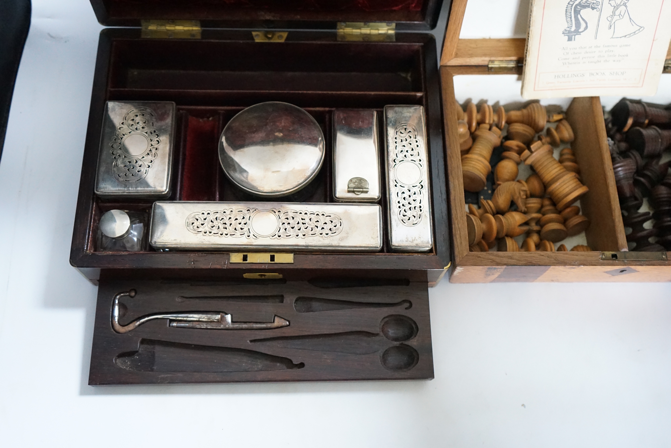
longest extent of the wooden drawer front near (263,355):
26.9cm
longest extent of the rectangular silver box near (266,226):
18.1cm
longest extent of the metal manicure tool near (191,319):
14.0cm
